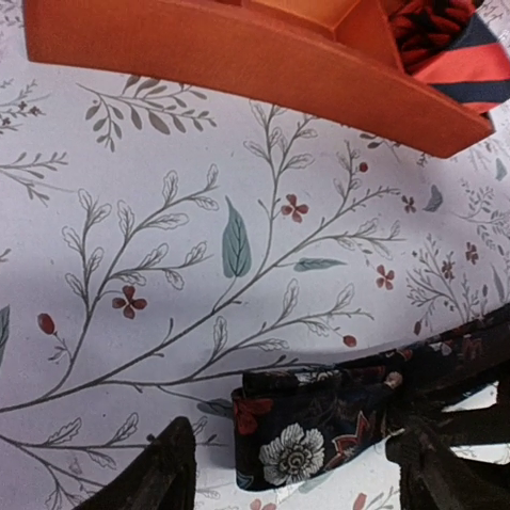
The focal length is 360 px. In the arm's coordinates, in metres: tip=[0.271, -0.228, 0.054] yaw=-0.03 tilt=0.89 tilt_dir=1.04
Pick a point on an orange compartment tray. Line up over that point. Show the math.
Orange compartment tray: pixel (319, 58)
Spot straight below the gripper: (261, 422)
Gap right in the image: about 0.015 m
Gap up in the image: about 0.150 m
Image right, in the arm's axes = (cos(yaw), sin(yaw)) = (cos(-0.03), sin(-0.03)) = (1.000, -0.030)
Image up, in the arm's axes = (-sin(yaw), cos(yaw)) = (0.030, 1.000)
Move = gap right * image right + gap up * image up = 0.015 * (1.000, -0.030) + 0.150 * (0.030, 1.000) = (0.019, 0.150) m
Target = tip + move = (0.271, -0.228) + (0.019, 0.150) = (0.290, -0.078) m
Length of the move = sqrt(0.019^2 + 0.150^2) = 0.151 m
Lined up to begin with (within 0.02 m)? 0.151 >= 0.02, so no
